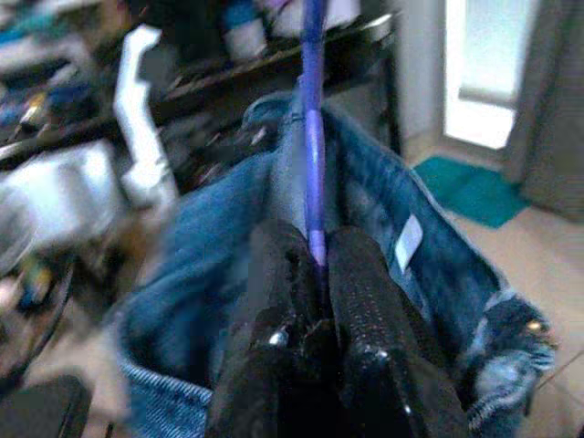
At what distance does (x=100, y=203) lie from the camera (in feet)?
0.774

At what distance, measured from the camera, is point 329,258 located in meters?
0.081

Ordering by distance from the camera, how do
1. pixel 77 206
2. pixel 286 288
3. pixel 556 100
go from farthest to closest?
1. pixel 556 100
2. pixel 77 206
3. pixel 286 288

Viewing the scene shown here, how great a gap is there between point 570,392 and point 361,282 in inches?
42.43

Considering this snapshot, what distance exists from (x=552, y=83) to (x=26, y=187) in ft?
3.955

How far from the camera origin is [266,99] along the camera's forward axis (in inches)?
9.10

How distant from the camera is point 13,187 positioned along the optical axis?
0.210m

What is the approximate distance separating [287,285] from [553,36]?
1.214m

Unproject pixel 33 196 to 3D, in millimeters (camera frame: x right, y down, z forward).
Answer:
(-154, -10, 215)

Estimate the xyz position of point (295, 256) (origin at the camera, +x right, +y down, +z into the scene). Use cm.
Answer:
(0.0, 0.9, 7.4)

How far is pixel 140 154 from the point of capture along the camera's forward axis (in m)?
0.257

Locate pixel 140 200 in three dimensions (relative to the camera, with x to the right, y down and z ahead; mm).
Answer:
(-106, -9, 253)

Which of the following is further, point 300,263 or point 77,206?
point 77,206

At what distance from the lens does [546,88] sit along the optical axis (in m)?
1.009

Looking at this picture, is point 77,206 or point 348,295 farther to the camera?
point 77,206

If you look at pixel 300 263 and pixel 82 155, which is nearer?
pixel 300 263

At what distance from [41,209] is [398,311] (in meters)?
0.230

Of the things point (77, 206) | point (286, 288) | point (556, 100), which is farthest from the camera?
point (556, 100)

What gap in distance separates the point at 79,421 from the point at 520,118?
1.347 metres

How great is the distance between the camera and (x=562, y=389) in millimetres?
854

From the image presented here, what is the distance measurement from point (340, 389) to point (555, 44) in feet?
3.998

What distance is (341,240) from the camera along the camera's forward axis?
8.4cm

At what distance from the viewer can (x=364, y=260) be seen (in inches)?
2.91
